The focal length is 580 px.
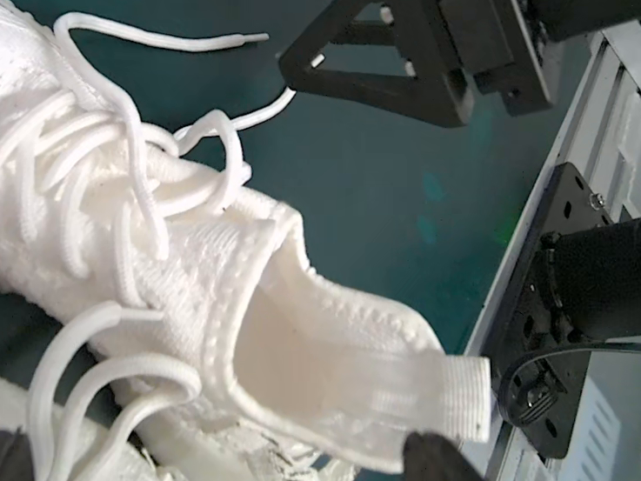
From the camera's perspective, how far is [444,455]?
0.315 feet

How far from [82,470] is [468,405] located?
102mm

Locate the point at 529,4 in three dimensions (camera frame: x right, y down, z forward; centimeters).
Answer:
(6.6, -7.2, 19.3)

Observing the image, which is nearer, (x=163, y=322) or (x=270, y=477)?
(x=163, y=322)

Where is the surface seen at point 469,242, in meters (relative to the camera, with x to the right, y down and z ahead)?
(0.087, -0.003, 0.384)

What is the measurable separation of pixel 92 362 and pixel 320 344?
0.078 meters

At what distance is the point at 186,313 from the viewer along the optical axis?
0.528 ft

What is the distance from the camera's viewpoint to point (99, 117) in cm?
17.7

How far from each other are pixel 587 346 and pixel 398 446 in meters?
0.243

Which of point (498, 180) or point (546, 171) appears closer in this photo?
point (498, 180)

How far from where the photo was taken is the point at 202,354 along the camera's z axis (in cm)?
16.2

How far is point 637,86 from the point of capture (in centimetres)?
63.7

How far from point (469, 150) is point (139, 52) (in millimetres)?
240

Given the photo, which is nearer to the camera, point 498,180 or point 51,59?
point 51,59

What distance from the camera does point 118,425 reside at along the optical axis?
0.158 metres

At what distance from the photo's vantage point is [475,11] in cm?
18.7

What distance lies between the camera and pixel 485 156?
421mm

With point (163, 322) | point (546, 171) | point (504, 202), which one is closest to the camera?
point (163, 322)

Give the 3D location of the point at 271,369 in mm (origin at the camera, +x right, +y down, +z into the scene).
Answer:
(-16, 35, 184)

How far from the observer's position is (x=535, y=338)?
383 millimetres

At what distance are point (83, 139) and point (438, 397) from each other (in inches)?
4.88

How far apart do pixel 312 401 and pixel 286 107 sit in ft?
0.540

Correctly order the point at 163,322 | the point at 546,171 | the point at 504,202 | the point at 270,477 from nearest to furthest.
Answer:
the point at 163,322, the point at 270,477, the point at 504,202, the point at 546,171
